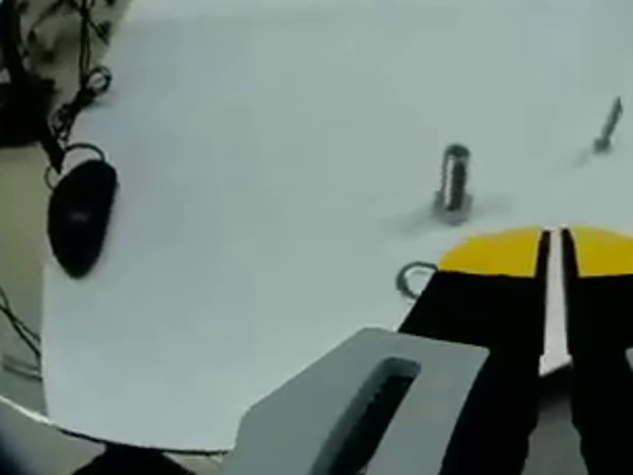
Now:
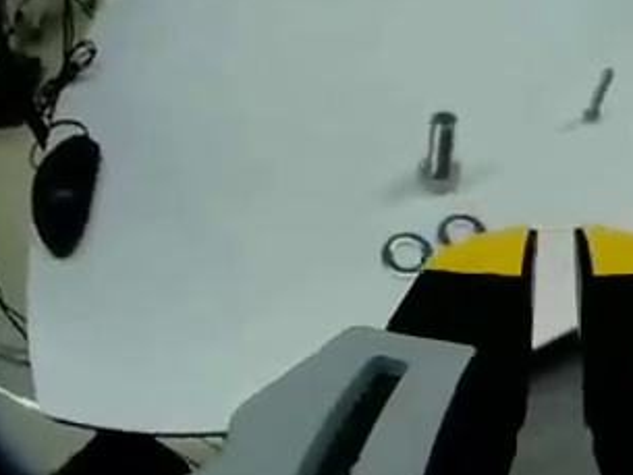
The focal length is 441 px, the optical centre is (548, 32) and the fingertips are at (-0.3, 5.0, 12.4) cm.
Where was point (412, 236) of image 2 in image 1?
[425, 264]
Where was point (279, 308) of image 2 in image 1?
[291, 331]
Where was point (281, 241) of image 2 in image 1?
[294, 268]
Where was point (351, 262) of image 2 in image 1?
[363, 287]
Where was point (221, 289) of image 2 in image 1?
[232, 312]
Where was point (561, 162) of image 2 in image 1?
[572, 193]
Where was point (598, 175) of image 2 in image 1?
[610, 205]
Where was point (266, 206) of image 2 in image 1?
[280, 234]
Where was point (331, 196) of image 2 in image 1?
[344, 225]
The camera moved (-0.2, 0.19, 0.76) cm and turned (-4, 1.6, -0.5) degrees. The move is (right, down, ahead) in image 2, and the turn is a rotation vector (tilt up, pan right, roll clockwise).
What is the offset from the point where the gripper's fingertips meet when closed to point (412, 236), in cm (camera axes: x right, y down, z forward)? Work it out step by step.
Match in image 1: (425, 264)
Lens distortion: too large to triangulate
Depth ≈ 27.8 cm
Right of the camera ≈ -9.7 cm
Down from the camera ≈ 14.4 cm
From the fingertips = (right, down, depth) - fingertips = (-9.7, 14.4, 27.8) - (-0.3, 5.0, 12.4) = (-9.4, 9.4, 15.4) cm
Between the fingers? no
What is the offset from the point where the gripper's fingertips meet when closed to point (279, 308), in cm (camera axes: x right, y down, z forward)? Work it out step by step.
Match in image 1: (291, 331)
Lens distortion: too large to triangulate
Depth ≈ 20.0 cm
Right of the camera ≈ -17.2 cm
Down from the camera ≈ 17.6 cm
From the fingertips = (right, down, depth) - fingertips = (-17.2, 17.6, 20.0) - (-0.3, 5.0, 12.4) = (-16.9, 12.6, 7.6) cm
Between the fingers? no
